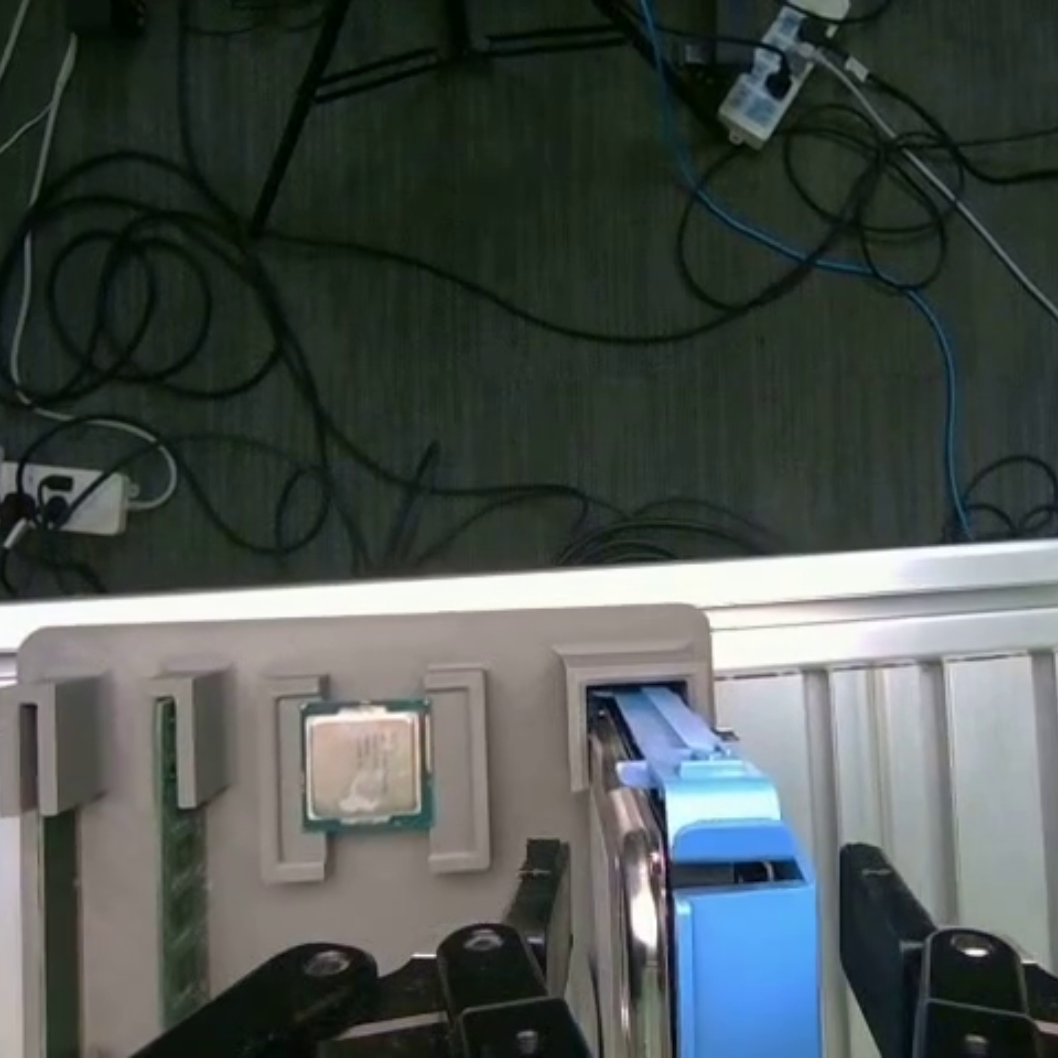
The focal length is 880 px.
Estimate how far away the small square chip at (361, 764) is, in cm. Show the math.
True span ≈ 3.6 cm
Edges: (303, 766), (428, 763)
Span in pixels = √((428 − 303)² + (766 − 763)²) = 125 px
Depth = focal length × true span ÷ span in pixels = 880 × 3.6 ÷ 125 = 25.3 cm
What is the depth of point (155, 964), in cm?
25.5
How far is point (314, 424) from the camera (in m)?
1.06
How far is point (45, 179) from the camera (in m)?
1.04
